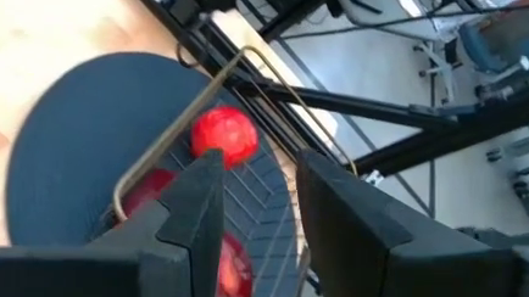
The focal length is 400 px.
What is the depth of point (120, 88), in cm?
47.5
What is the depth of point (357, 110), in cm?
54.1
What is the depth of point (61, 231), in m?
0.361
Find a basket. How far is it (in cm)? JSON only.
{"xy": [261, 199], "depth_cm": 54.5}
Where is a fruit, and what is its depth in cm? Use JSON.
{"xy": [223, 128], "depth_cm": 46.2}
